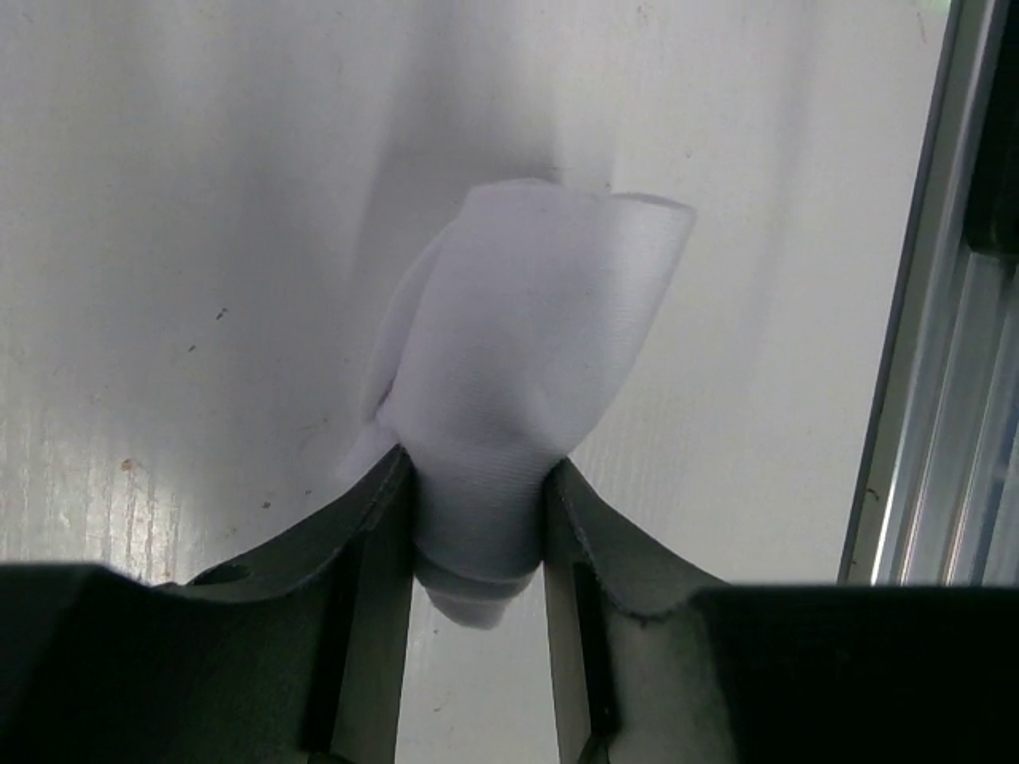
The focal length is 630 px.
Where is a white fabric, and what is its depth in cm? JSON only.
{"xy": [518, 322], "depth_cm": 11.8}
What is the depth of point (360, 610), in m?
0.088
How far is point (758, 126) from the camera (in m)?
0.187
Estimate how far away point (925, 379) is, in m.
0.233
